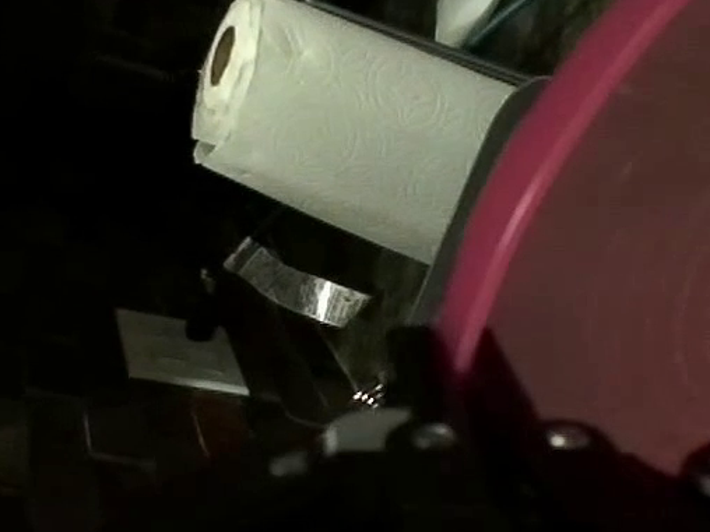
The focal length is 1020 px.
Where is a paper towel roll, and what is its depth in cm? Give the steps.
Position in the image: (343, 119)
Edge pixels: (303, 211), (376, 32)
Apparent size = sqrt((376 - 303)^2 + (211 - 32)^2) = 193 px
Physical size ≈ 12.9 cm
Distance from the camera = focal length * physical size / apparent size = 1020 * 12.9 / 193 = 68.2 cm
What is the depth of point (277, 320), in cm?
105.9
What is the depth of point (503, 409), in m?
0.14
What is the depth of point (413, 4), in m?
1.14
